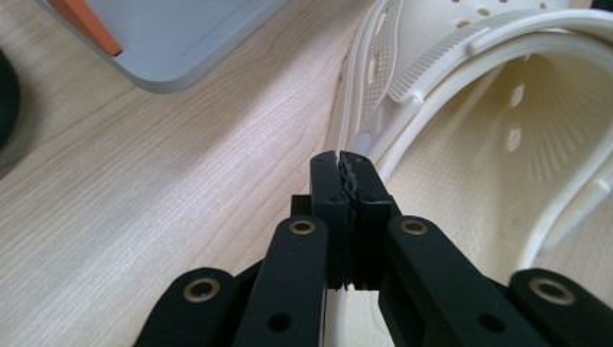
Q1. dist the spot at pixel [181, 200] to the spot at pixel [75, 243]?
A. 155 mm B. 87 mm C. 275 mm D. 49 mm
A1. D

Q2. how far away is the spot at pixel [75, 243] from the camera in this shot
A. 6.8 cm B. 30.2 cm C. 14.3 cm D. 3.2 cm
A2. C

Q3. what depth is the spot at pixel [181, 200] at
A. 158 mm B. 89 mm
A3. A

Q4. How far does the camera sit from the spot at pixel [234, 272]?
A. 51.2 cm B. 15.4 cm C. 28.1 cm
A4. B

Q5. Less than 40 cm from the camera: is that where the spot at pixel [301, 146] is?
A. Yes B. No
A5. A

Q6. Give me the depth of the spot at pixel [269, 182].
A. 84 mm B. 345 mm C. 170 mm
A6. C

